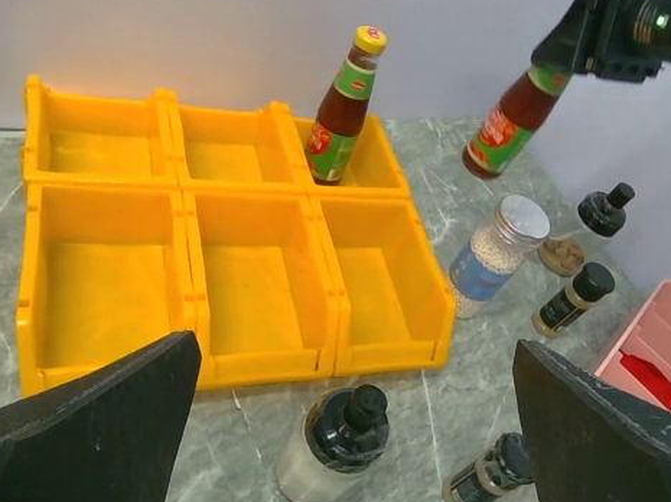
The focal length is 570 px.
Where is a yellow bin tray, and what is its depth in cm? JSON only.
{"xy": [179, 217], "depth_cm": 48.9}
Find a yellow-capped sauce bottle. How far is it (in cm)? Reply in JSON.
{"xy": [342, 111], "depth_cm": 60.1}
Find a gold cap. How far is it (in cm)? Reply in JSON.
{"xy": [368, 39], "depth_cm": 55.3}
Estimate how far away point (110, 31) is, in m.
0.553
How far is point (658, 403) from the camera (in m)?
0.597
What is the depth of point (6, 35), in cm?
51.6
